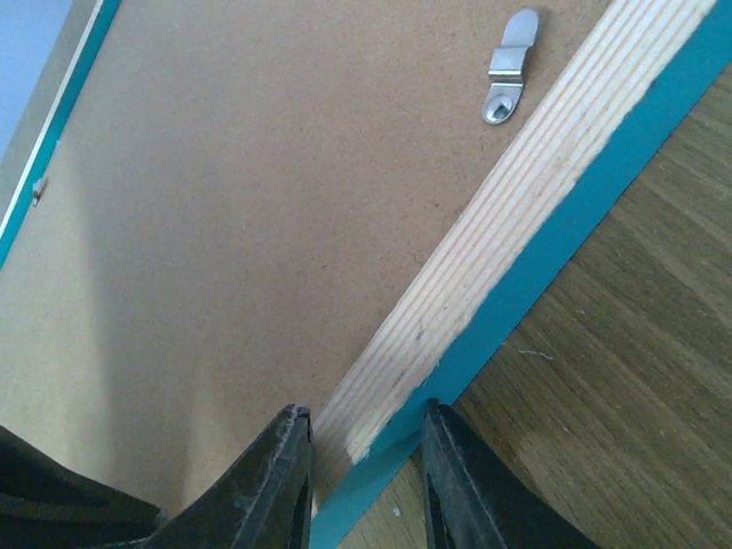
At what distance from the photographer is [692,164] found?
0.081m

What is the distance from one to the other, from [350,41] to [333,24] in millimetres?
14

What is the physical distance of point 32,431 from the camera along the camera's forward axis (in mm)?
232

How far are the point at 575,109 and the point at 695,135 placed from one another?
0.082 feet

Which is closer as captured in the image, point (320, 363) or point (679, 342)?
point (679, 342)

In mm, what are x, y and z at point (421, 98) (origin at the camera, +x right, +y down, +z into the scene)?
(14, -47, 119)

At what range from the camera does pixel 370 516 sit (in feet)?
0.351

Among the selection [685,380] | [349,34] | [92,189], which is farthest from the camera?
[92,189]

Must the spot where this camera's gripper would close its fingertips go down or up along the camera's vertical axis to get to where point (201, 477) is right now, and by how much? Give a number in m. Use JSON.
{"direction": "down", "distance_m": 0.030}

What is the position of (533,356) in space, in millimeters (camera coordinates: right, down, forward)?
(34, 16, 92)

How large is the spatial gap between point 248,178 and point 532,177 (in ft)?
0.362

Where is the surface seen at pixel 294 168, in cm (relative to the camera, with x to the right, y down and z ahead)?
(-2.4, -3.5, 14.8)

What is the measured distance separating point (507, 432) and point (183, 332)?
0.121 metres

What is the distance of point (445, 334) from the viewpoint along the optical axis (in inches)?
3.31

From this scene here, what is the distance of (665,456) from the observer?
75 mm

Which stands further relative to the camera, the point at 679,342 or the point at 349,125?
the point at 349,125

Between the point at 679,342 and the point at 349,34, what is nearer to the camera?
the point at 679,342

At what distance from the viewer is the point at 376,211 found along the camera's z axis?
122mm

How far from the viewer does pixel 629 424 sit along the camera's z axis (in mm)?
79

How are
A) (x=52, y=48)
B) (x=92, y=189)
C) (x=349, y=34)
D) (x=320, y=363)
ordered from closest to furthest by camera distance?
(x=320, y=363), (x=349, y=34), (x=92, y=189), (x=52, y=48)

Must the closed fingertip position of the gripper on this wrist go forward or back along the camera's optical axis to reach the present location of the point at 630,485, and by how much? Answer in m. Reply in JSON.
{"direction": "back", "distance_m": 0.019}

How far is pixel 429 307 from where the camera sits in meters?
0.088

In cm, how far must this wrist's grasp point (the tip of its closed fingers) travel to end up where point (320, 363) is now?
2.7

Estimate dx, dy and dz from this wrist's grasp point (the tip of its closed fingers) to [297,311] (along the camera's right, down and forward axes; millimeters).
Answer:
(-21, -23, 33)

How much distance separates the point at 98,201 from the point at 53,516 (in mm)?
181

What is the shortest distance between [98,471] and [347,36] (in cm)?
19.2

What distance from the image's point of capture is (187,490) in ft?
0.466
